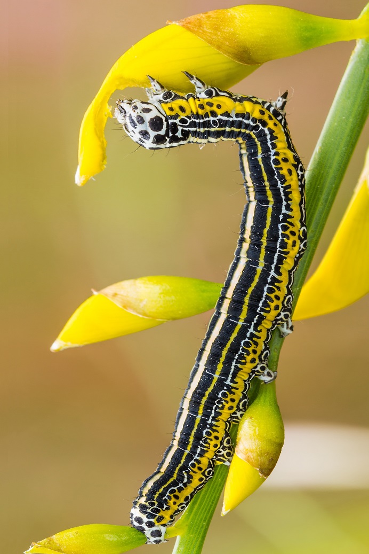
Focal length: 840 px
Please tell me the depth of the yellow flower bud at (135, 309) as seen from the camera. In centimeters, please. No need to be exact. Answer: It's 5cm away.
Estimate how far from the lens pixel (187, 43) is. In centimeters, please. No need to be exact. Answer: Roughly 5cm from the viewpoint.
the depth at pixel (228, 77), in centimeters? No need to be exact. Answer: It's roughly 5cm from the lens.
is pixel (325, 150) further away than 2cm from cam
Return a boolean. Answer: true
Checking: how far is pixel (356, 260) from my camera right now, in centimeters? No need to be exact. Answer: I'd say 5cm.
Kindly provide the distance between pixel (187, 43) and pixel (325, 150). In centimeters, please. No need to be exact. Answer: I get 1cm.
